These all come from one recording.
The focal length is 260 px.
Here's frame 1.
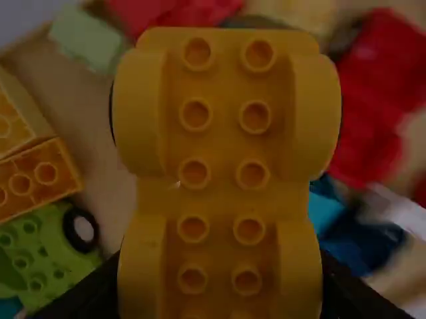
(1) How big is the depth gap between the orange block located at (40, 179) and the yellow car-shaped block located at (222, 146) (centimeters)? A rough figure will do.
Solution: About 7 cm.
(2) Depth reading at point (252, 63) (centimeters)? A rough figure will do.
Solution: About 7 cm.
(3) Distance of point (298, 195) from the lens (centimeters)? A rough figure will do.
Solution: About 7 cm.
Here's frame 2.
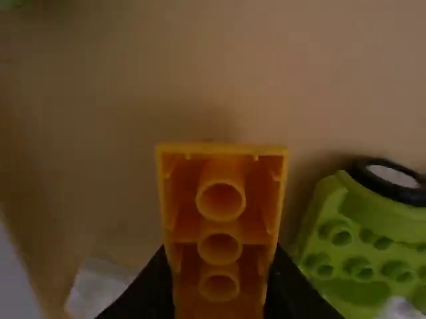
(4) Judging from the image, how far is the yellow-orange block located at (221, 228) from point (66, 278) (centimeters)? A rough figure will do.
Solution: About 11 cm.
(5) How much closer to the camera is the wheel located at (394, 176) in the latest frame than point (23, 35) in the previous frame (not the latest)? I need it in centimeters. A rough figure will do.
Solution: 7 cm.
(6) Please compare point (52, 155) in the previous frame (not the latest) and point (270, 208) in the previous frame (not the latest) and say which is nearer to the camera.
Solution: Point (270, 208) in the previous frame (not the latest).
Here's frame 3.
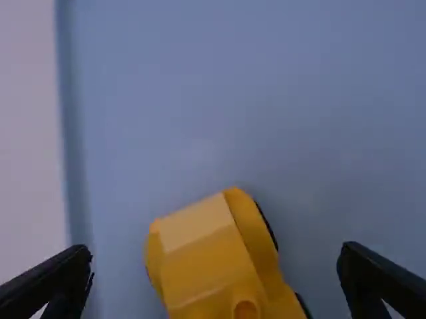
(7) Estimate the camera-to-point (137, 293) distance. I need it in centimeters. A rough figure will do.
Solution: About 14 cm.
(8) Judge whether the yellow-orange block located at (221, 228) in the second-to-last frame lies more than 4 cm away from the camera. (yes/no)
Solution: Yes.
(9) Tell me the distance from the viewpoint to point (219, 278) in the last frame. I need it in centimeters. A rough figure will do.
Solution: About 9 cm.
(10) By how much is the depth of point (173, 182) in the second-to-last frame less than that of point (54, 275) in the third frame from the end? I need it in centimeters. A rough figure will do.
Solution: 8 cm.
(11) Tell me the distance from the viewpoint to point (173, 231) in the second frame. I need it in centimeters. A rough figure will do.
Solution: About 7 cm.
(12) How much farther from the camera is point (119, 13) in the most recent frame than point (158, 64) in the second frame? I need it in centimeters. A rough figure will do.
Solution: 10 cm.
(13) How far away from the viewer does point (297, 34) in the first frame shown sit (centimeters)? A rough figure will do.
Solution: About 7 cm.
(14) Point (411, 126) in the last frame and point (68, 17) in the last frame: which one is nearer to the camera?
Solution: Point (411, 126) in the last frame.
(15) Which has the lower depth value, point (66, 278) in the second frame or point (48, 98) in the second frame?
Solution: Point (48, 98) in the second frame.
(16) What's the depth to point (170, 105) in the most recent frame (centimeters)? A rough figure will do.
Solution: About 17 cm.
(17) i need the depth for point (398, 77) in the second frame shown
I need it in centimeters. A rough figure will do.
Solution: About 9 cm.
